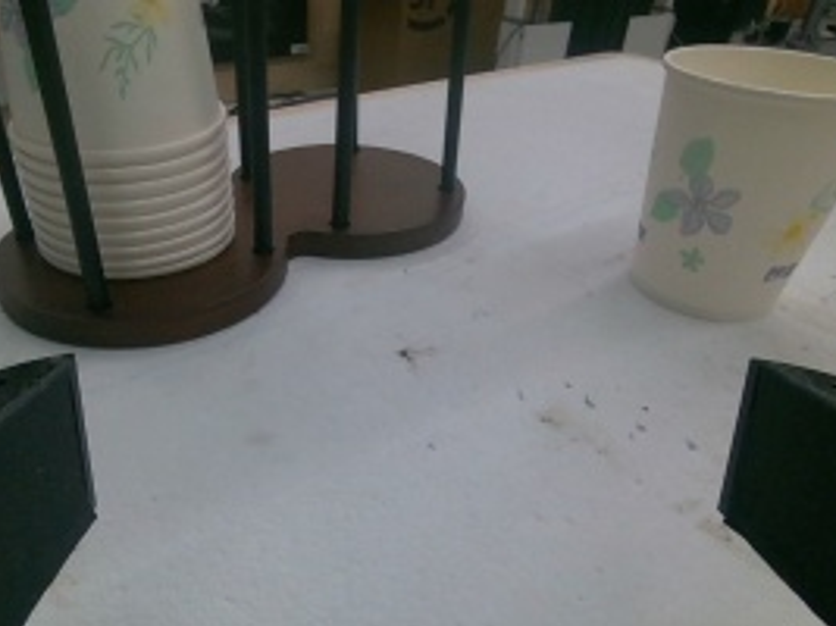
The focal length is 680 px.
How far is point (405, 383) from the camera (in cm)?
21.0
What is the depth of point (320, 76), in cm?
271.1
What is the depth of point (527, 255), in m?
0.284
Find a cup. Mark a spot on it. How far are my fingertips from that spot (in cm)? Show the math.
Where the fingertips would meet: at (402, 420), depth ≈ 11.4 cm
Cup: at (774, 117), depth ≈ 20.2 cm
Ahead = object depth − fingertip depth = 20.2 − 11.4 = 8.8 cm
Right of the fingertips ≈ 11.9 cm
Down from the fingertips ≈ -8.5 cm
Distance = √(ahead² + right² + down²) = √(8.8² + 11.9² + (-8.5)²) = 17.1 cm
